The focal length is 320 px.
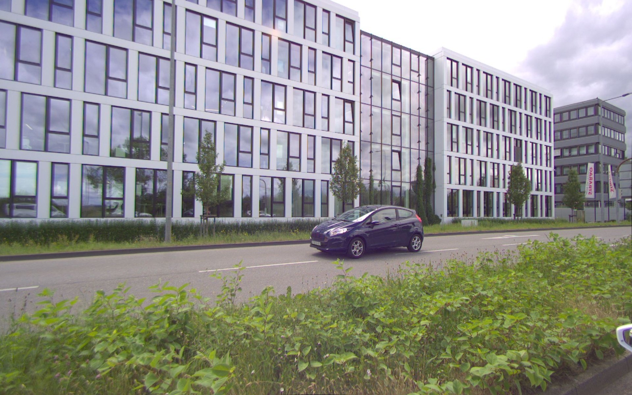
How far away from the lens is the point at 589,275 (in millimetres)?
4877

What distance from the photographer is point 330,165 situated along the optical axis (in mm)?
23098

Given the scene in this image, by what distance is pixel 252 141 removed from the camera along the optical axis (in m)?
24.0

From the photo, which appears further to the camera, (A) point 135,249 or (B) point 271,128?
(B) point 271,128

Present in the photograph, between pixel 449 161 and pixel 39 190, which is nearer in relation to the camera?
pixel 39 190

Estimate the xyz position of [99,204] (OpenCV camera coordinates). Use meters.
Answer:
(-12.97, 0.26, 19.17)

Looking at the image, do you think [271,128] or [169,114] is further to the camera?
[271,128]

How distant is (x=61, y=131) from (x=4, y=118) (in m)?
2.36

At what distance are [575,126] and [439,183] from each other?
4467 cm

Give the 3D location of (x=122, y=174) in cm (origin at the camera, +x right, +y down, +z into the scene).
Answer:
(-1198, -148, 1982)

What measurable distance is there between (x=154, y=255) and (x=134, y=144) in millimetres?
14240

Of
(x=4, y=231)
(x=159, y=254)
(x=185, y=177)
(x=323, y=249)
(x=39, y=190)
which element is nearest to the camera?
(x=159, y=254)

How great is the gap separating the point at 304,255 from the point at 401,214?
3.58 m

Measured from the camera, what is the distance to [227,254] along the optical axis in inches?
353

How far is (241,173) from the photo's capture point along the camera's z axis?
23757 mm

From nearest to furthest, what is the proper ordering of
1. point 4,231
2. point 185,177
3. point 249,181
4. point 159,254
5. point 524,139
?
point 159,254, point 4,231, point 249,181, point 185,177, point 524,139

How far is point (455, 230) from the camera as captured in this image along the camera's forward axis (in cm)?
1676

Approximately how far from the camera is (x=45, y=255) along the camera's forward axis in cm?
843

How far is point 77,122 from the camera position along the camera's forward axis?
1855 cm

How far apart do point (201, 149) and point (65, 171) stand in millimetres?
7962

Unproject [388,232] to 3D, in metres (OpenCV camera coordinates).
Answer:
(2.12, 0.95, 9.76)

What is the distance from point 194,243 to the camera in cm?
1041

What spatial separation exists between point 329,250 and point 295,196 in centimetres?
2136
